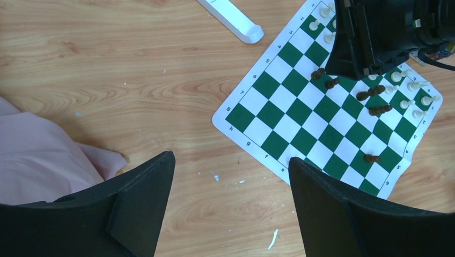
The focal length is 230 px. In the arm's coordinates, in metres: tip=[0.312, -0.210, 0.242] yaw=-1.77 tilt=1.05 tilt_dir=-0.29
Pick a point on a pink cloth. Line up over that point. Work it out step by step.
Pink cloth: at (52, 166)
Going straight down, the gripper lands at: (208, 165)
Offset right in the image ≈ -0.178 m
Offset up in the image ≈ -0.006 m
Image right, in the arm's axes = (cos(yaw), sin(yaw)) = (cos(-1.77), sin(-1.77)) = (-0.198, -0.980)
Image up, in the arm's axes = (-sin(yaw), cos(yaw)) = (0.980, -0.198)
Move = offset right × image right + offset up × image up = -0.178 × (-0.198, -0.980) + (-0.006) × (0.980, -0.198) = (0.029, 0.176) m
New position = tip + move = (0.312, -0.210) + (0.029, 0.176) = (0.341, -0.034) m
Length of the move = √(0.029² + 0.176²) = 0.178 m
Already lined up (within 0.02 m)? 0.178 ≥ 0.02, so no
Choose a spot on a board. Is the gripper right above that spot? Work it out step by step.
Board: at (288, 119)
Going straight down, the gripper lands at: (208, 165)
Offset right in the image ≈ 0.133 m
Offset up in the image ≈ 0.082 m
Image right, in the arm's axes = (cos(yaw), sin(yaw)) = (cos(-1.77), sin(-1.77)) = (-0.198, -0.980)
Image up, in the arm's axes = (-sin(yaw), cos(yaw)) = (0.980, -0.198)
Move = offset right × image right + offset up × image up = 0.133 × (-0.198, -0.980) + 0.082 × (0.980, -0.198) = (0.054, -0.147) m
New position = tip + move = (0.312, -0.210) + (0.054, -0.147) = (0.366, -0.357) m
Length of the move = √(0.054² + (-0.147)²) = 0.157 m
Lined up (within 0.02 m)? 0.157 ≥ 0.02, so no
